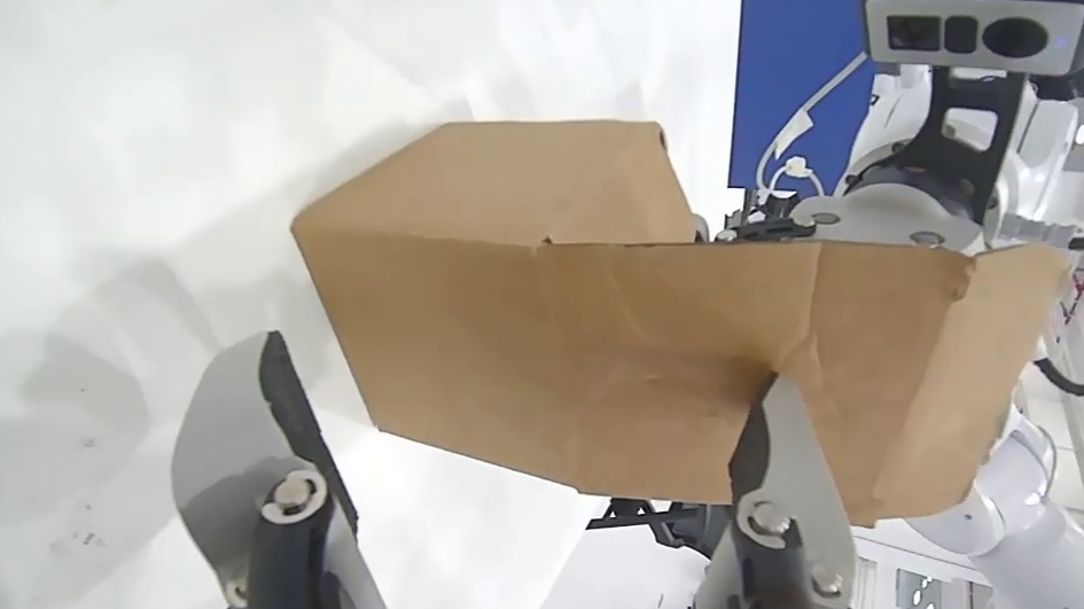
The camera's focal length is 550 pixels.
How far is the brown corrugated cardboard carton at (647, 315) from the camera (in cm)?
14.3
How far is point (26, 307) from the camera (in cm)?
10.4
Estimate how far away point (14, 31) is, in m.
0.092
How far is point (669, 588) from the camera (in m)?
4.479
